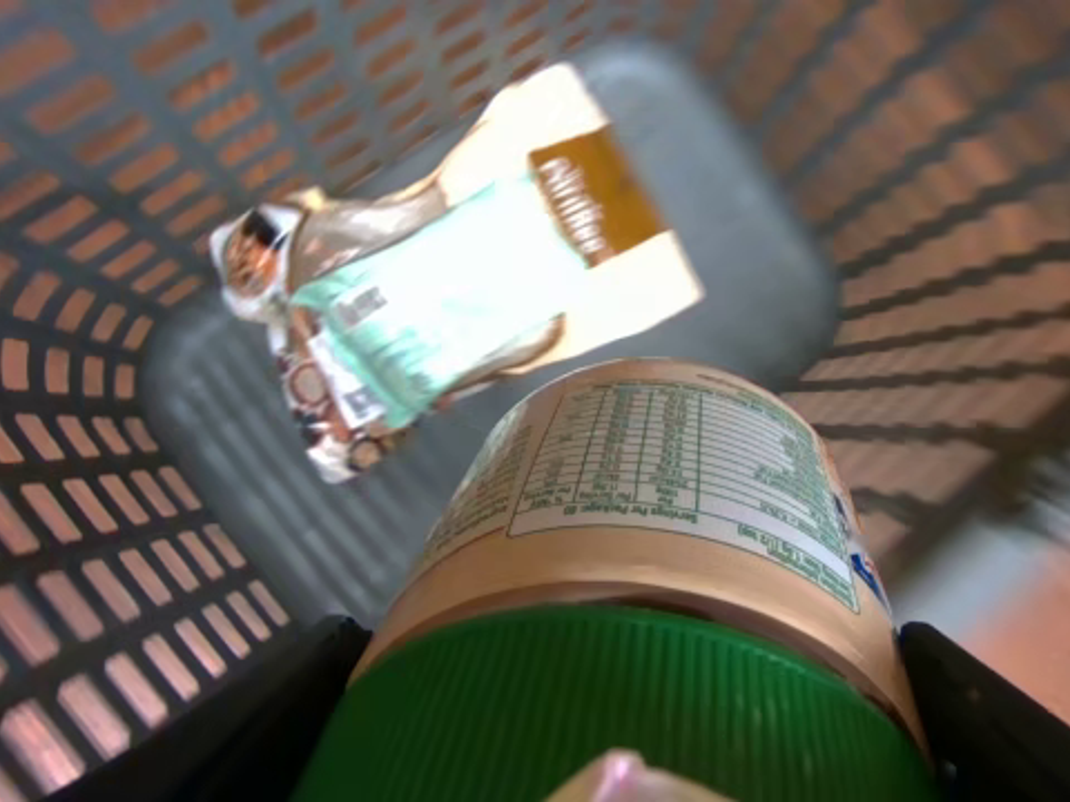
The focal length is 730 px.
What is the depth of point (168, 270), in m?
0.337
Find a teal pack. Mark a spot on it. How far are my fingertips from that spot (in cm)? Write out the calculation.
Where the fingertips would meet: pixel (615, 659), depth ~ 9.5 cm
Teal pack: pixel (449, 297), depth ~ 35.1 cm
Forward = object depth - fingertip depth = 35.1 - 9.5 = 25.6 cm
Right of the fingertips ~ -8.3 cm
Down from the fingertips ~ -8.5 cm
Straight-line distance = sqrt(forward**2 + right**2 + down**2) = sqrt(25.6**2 + (-8.3)**2 + (-8.5)**2) = 28.2 cm
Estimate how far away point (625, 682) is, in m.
0.060
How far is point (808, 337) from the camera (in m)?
0.437
